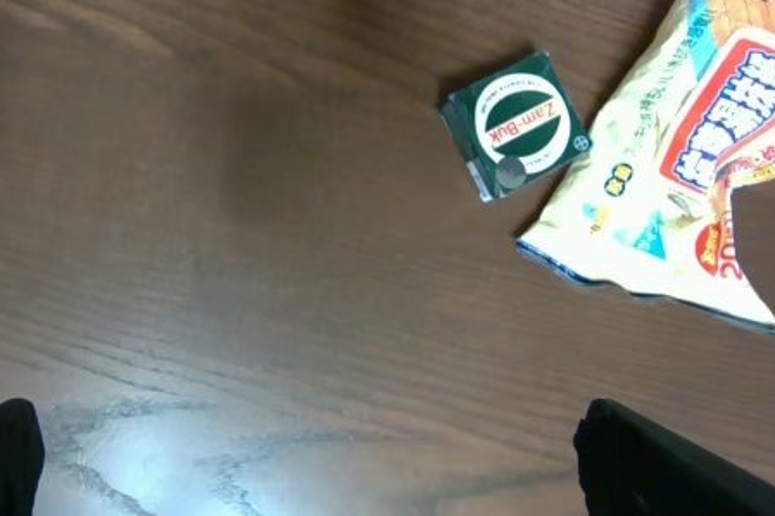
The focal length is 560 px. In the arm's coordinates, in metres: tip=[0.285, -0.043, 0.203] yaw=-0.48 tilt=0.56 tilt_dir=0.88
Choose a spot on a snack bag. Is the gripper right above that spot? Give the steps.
Snack bag: pixel (732, 100)
Where the gripper would land: (251, 331)
Error right in the picture: about 0.240 m
Error up in the picture: about 0.121 m
Picture right, in the arm's axes = (cos(yaw), sin(yaw)) = (cos(-0.48), sin(-0.48)) = (0.887, -0.462)
Picture up, in the arm's axes = (-sin(yaw), cos(yaw)) = (0.462, 0.887)
Move = error right * picture right + error up * picture up = 0.240 * (0.887, -0.462) + 0.121 * (0.462, 0.887) = (0.269, -0.004) m
Goal = tip + move = (0.285, -0.043) + (0.269, -0.004) = (0.554, -0.047) m
Distance to move = sqrt(0.269^2 + (-0.004)^2) = 0.269 m
Lined up (within 0.02 m)? 0.269 >= 0.02, so no
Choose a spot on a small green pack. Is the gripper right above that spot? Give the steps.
Small green pack: pixel (513, 121)
Where the gripper would land: (251, 331)
Error right in the picture: about 0.139 m
Error up in the picture: about 0.115 m
Picture right, in the arm's axes = (cos(yaw), sin(yaw)) = (cos(-0.48), sin(-0.48)) = (0.887, -0.462)
Picture up, in the arm's axes = (-sin(yaw), cos(yaw)) = (0.462, 0.887)
Move = error right * picture right + error up * picture up = 0.139 * (0.887, -0.462) + 0.115 * (0.462, 0.887) = (0.176, 0.038) m
Goal = tip + move = (0.285, -0.043) + (0.176, 0.038) = (0.461, -0.005) m
Distance to move = sqrt(0.176^2 + 0.038^2) = 0.180 m
Lined up (within 0.02 m)? 0.180 >= 0.02, so no
